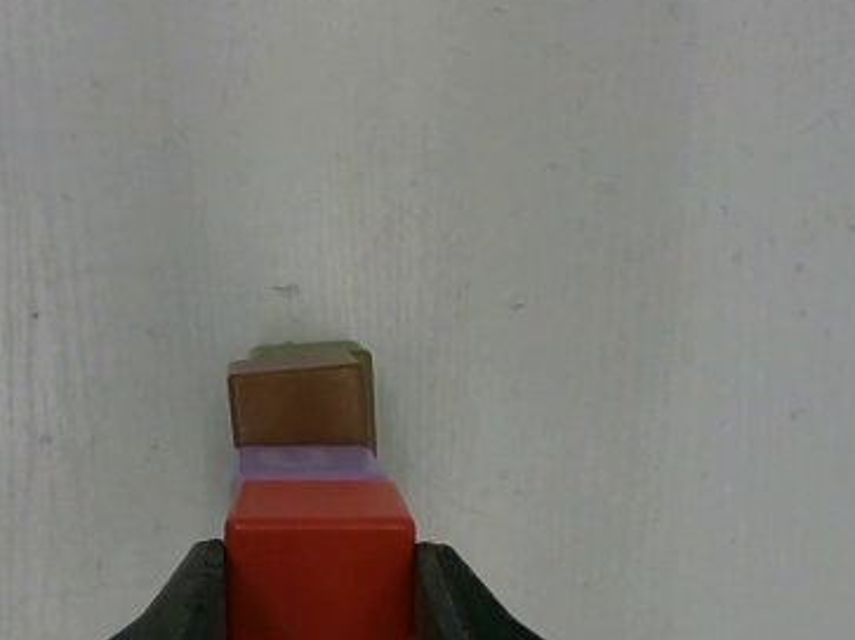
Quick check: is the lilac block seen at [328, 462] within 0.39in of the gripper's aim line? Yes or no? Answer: no
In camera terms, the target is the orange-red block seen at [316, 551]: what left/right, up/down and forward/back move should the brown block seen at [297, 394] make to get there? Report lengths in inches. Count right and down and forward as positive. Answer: (+0.2, +1.0, -2.4)
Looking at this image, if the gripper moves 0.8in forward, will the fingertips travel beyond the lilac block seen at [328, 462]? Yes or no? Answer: no
